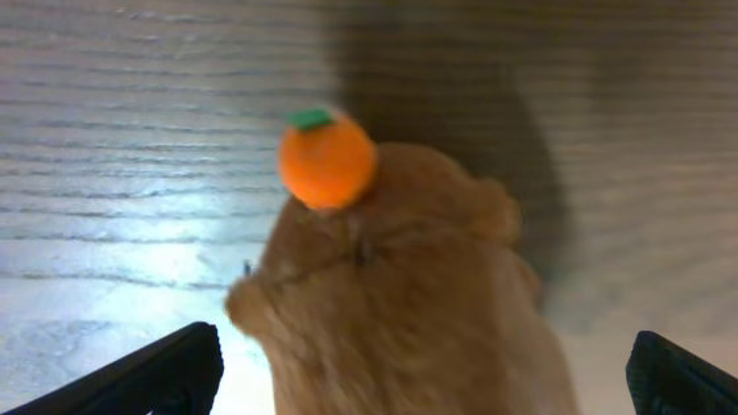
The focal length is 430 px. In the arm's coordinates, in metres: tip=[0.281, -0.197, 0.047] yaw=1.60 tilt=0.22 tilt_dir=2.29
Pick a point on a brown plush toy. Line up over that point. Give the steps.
Brown plush toy: pixel (382, 304)
Where the gripper would land: (416, 363)
Error right in the image ≈ -0.007 m
Error up in the image ≈ 0.017 m
Image right, in the arm's axes = (cos(yaw), sin(yaw)) = (cos(1.60), sin(1.60)) = (-0.029, 1.000)
Image up, in the arm's axes = (-sin(yaw), cos(yaw)) = (-1.000, -0.029)
Move = error right · image right + error up · image up = -0.007 · (-0.029, 1.000) + 0.017 · (-1.000, -0.029) = (-0.017, -0.007) m
New position = tip + move = (0.281, -0.197) + (-0.017, -0.007) = (0.264, -0.204) m
Length of the move = √((-0.017)² + (-0.007)²) = 0.018 m
Lined up already (within 0.02 m)? 0.018 < 0.02, so yes
